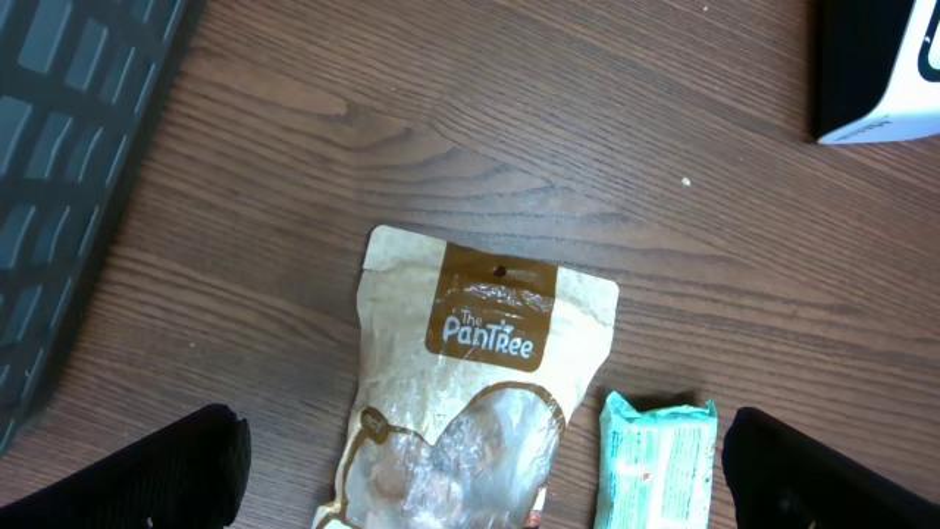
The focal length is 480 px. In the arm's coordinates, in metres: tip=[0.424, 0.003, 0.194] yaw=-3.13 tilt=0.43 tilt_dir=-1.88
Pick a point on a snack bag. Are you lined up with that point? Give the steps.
Snack bag: at (488, 325)
Spot straight below the gripper: (425, 310)
Gap right in the image ≈ 0.036 m
Gap up in the image ≈ -0.008 m
Image right, in the arm's axes = (cos(yaw), sin(yaw)) = (cos(-3.13), sin(-3.13)) = (-1.000, -0.012)
Image up, in the arm's axes = (-sin(yaw), cos(yaw)) = (0.012, -1.000)
Move = gap right * image right + gap up * image up = 0.036 * (-1.000, -0.012) + (-0.008) * (0.012, -1.000) = (-0.036, 0.008) m
New position = tip + move = (0.424, 0.003) + (-0.036, 0.008) = (0.388, 0.011) m
Distance to move = sqrt((-0.036)^2 + 0.008^2) = 0.037 m
Lined up (within 0.02 m)? 0.037 >= 0.02, so no
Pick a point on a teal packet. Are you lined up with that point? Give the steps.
Teal packet: at (657, 443)
Spot straight below the gripper: (425, 310)
Gap right in the image ≈ 0.140 m
Gap up in the image ≈ -0.083 m
Image right, in the arm's axes = (cos(yaw), sin(yaw)) = (cos(-3.13), sin(-3.13)) = (-1.000, -0.012)
Image up, in the arm's axes = (-sin(yaw), cos(yaw)) = (0.012, -1.000)
Move = gap right * image right + gap up * image up = 0.140 * (-1.000, -0.012) + (-0.083) * (0.012, -1.000) = (-0.141, 0.081) m
New position = tip + move = (0.424, 0.003) + (-0.141, 0.081) = (0.283, 0.084) m
Distance to move = sqrt((-0.141)^2 + 0.081^2) = 0.163 m
Lined up (within 0.02 m)? 0.163 >= 0.02, so no
